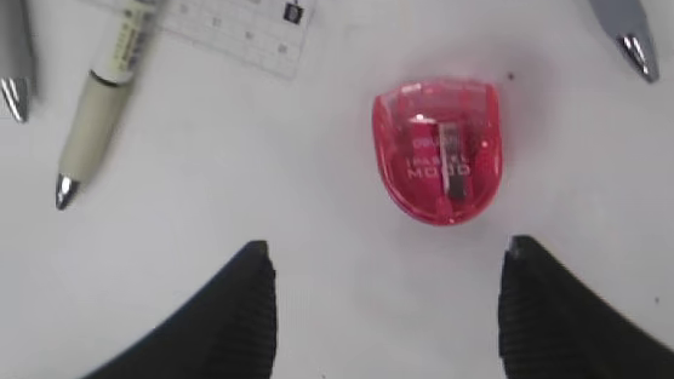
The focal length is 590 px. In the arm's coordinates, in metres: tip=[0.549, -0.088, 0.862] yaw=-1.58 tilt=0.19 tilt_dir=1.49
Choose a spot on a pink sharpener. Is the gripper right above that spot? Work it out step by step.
Pink sharpener: at (439, 150)
Spot straight below the gripper: (416, 146)
Offset right in the image ≈ 0.006 m
Offset up in the image ≈ -0.001 m
Image right, in the arm's axes = (cos(yaw), sin(yaw)) = (cos(-1.58), sin(-1.58)) = (-0.009, -1.000)
Image up, in the arm's axes = (-sin(yaw), cos(yaw)) = (1.000, -0.009)
Move = offset right * image right + offset up * image up = 0.006 * (-0.009, -1.000) + (-0.001) * (1.000, -0.009) = (-0.001, -0.006) m
Goal = tip + move = (0.549, -0.088) + (-0.001, -0.006) = (0.548, -0.094) m
Length of the move = sqrt((-0.001)^2 + (-0.006)^2) = 0.006 m
Lined up (within 0.02 m)? 0.006 < 0.02, so yes
